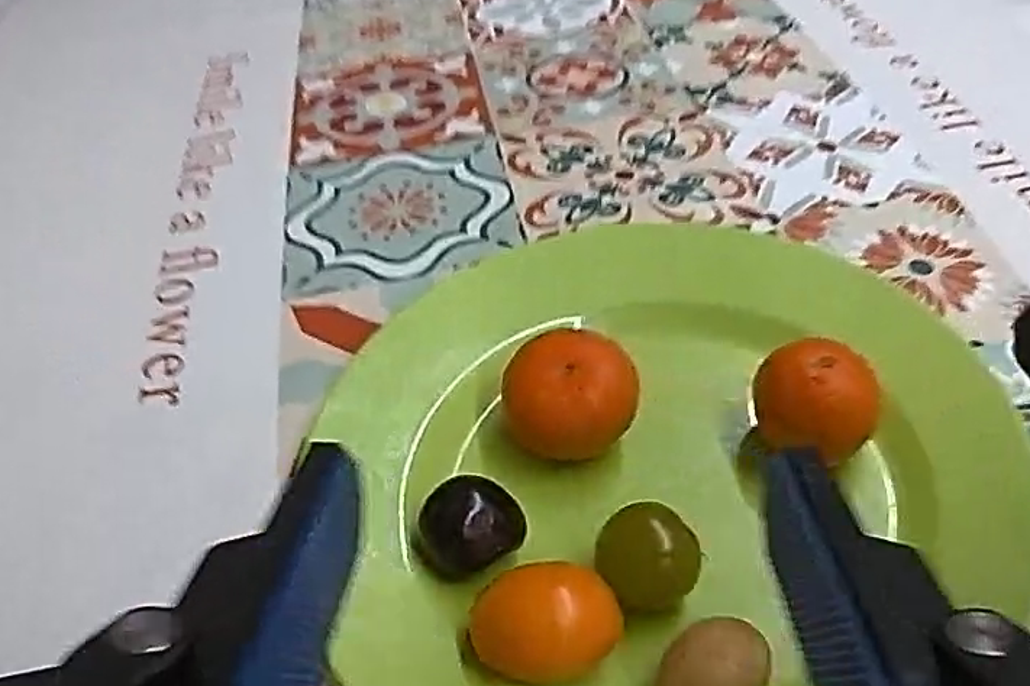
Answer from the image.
depth of the tan round fruit at <713, 672>
Measure in m.
The tan round fruit at <713, 672> sits 0.19m from the camera.
So how far away from us is the green tomato in this picture? Measure in m.
The distance between the camera and the green tomato comes out to 0.22m.
Test: the green tomato width greater than 0.04m? (Y/N)
N
